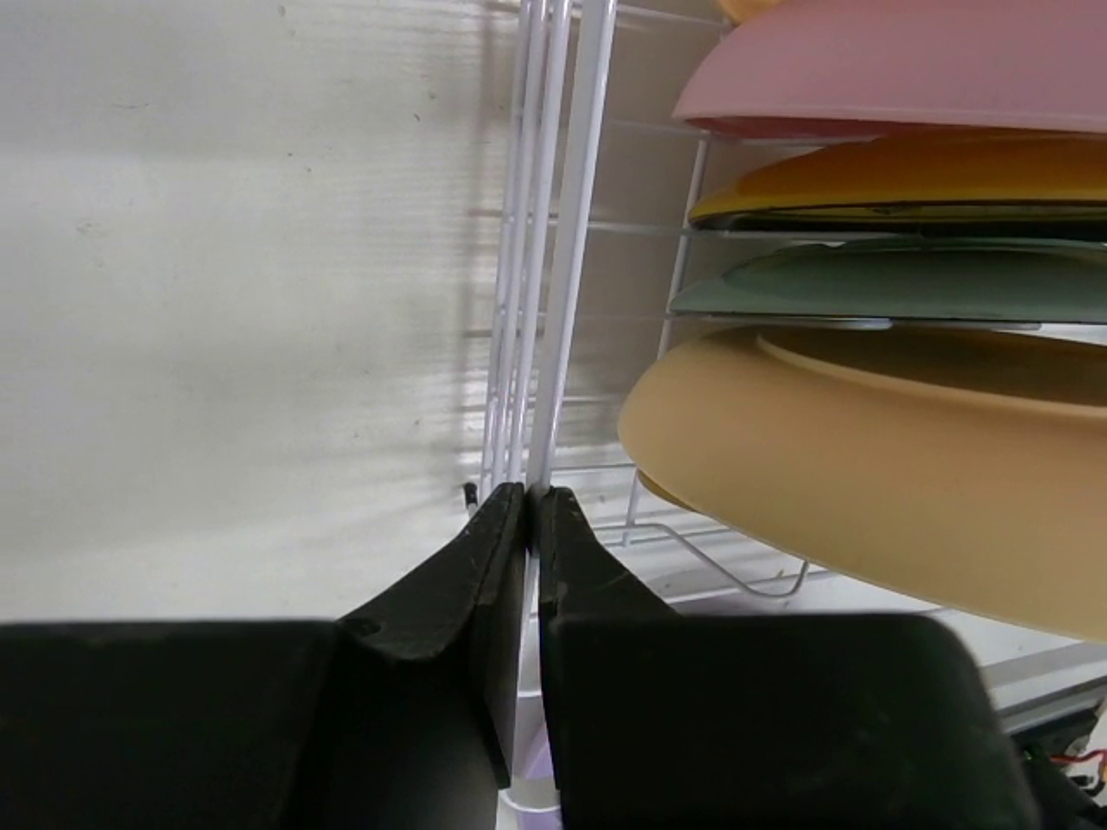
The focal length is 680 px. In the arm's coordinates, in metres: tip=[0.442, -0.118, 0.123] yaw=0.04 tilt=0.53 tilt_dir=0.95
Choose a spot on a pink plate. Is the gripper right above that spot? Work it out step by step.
Pink plate: pixel (817, 68)
Spot straight below the gripper: (438, 338)
Offset right in the picture ≈ 0.052 m
Offset up in the picture ≈ 0.084 m
Picture right, in the arm's axes = (cos(yaw), sin(yaw)) = (cos(0.04), sin(0.04)) = (0.999, 0.040)
Picture up, in the arm's axes = (-sin(yaw), cos(yaw)) = (-0.040, 0.999)
Move = offset right × picture right + offset up × picture up = 0.052 × (0.999, 0.040) + 0.084 × (-0.040, 0.999) = (0.049, 0.086) m
Target = tip + move = (0.442, -0.118) + (0.049, 0.086) = (0.491, -0.032) m
Distance to move = √(0.049² + 0.086²) = 0.099 m
Lined up (within 0.02 m)? 0.099 ≥ 0.02, so no
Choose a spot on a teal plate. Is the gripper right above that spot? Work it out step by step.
Teal plate: pixel (912, 280)
Spot straight below the gripper: (438, 338)
Offset right in the picture ≈ 0.090 m
Offset up in the picture ≈ 0.041 m
Picture right, in the arm's axes = (cos(yaw), sin(yaw)) = (cos(0.04), sin(0.04)) = (0.999, 0.040)
Picture up, in the arm's axes = (-sin(yaw), cos(yaw)) = (-0.040, 0.999)
Move = offset right × picture right + offset up × picture up = 0.090 × (0.999, 0.040) + 0.041 × (-0.040, 0.999) = (0.088, 0.045) m
Target = tip + move = (0.442, -0.118) + (0.088, 0.045) = (0.530, -0.073) m
Distance to move = √(0.088² + 0.045²) = 0.099 m
Lined up (within 0.02 m)? 0.099 ≥ 0.02, so no
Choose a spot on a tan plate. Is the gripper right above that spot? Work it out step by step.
Tan plate: pixel (927, 466)
Spot straight below the gripper: (438, 338)
Offset right in the picture ≈ 0.062 m
Offset up in the picture ≈ 0.021 m, ignoring height (the point only appears below the landing spot because of the viewpoint)
Picture right, in the arm's axes = (cos(yaw), sin(yaw)) = (cos(0.04), sin(0.04)) = (0.999, 0.040)
Picture up, in the arm's axes = (-sin(yaw), cos(yaw)) = (-0.040, 0.999)
Move = offset right × picture right + offset up × picture up = 0.062 × (0.999, 0.040) + 0.021 × (-0.040, 0.999) = (0.061, 0.023) m
Target = tip + move = (0.442, -0.118) + (0.061, 0.023) = (0.503, -0.095) m
Distance to move = √(0.061² + 0.023²) = 0.065 m
Lined up (within 0.02 m)? 0.065 ≥ 0.02, so no
